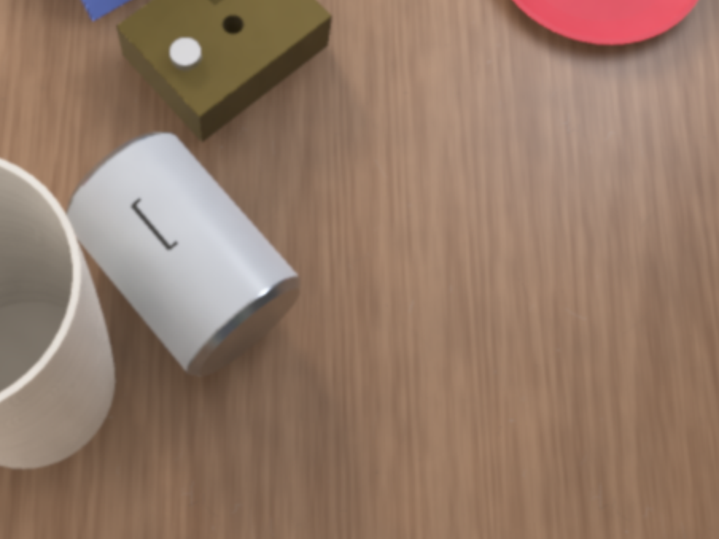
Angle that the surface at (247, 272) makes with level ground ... 20°
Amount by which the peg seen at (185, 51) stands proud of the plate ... 0.7 cm
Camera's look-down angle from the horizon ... 72°
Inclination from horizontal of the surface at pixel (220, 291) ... 6°
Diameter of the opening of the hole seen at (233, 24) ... 1.2 cm
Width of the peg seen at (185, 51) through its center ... 1.7 cm
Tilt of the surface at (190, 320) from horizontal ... 39°
